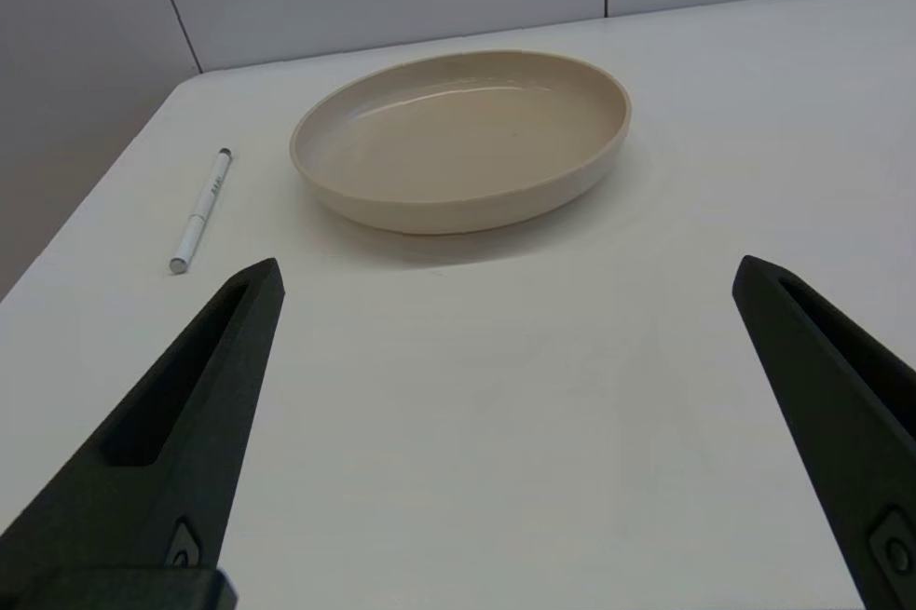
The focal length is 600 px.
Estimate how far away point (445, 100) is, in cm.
45.2
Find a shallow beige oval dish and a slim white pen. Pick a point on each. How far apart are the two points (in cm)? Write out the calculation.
Shallow beige oval dish: at (464, 141), depth ≈ 40.9 cm
Slim white pen: at (198, 217), depth ≈ 37.5 cm
Difference across the image ≈ 17.5 cm
Depth difference = 40.9 - 37.5 = 3.4 cm
Straight-line distance = sqrt(difference across the image^2 + depth difference^2) = sqrt(17.5^2 + 3.4^2) = 17.8 cm
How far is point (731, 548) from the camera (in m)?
0.191
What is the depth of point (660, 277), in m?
0.292
